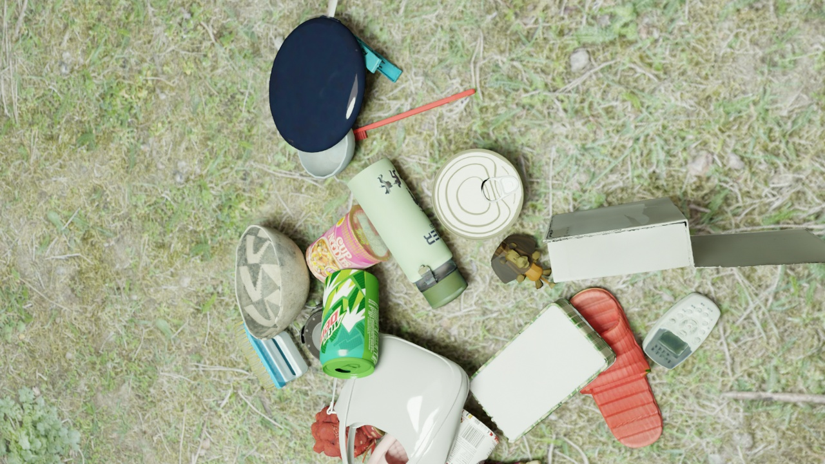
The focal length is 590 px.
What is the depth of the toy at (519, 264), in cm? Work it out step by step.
Opposite edges: (492, 269), (550, 269)
Physical size across the line of sight: about 8.4 cm
Size in the image = 550 - 492 = 58 px
Depth = focal length * physical size / size in the image = 590 * 8.4 / 58 = 85.4 cm
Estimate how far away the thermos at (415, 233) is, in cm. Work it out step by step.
Opposite edges: (365, 168), (452, 300)
Physical size across the line of sight: about 23.6 cm
Size in the image = sqrt((452 - 365)^2 + (300 - 168)^2) = 158 px
Depth = focal length * physical size / size in the image = 590 * 23.6 / 158 = 88.1 cm
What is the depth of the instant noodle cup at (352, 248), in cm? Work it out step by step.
Opposite edges: (311, 271), (375, 229)
Physical size across the line of sight: about 11.8 cm
Size in the image = sqrt((375 - 311)^2 + (271 - 229)^2) = 77 px
Depth = focal length * physical size / size in the image = 590 * 11.8 / 77 = 90.4 cm
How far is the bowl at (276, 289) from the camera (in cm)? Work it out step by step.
Opposite edges: (263, 226), (263, 339)
Physical size across the line of sight: about 17.9 cm
Size in the image = 339 - 226 = 113 px
Depth = focal length * physical size / size in the image = 590 * 17.9 / 113 = 93.5 cm
